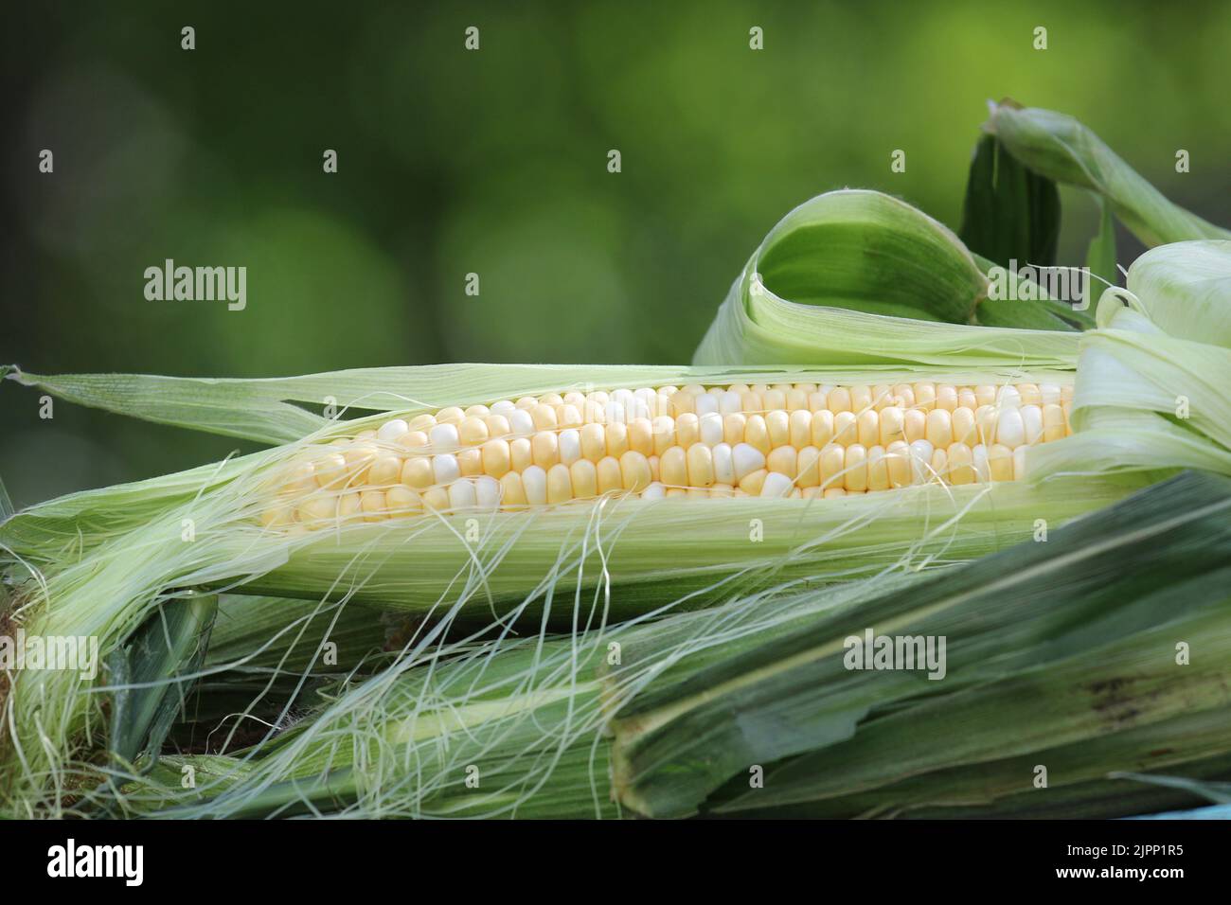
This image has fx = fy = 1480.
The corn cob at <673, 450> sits 0.322 meters from the camera.
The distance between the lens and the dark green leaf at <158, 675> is 0.308 meters.
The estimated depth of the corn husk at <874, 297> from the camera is 0.374 meters.
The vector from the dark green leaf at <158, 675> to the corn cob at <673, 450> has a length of 0.119 meters.
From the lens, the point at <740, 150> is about 0.446 meters away.
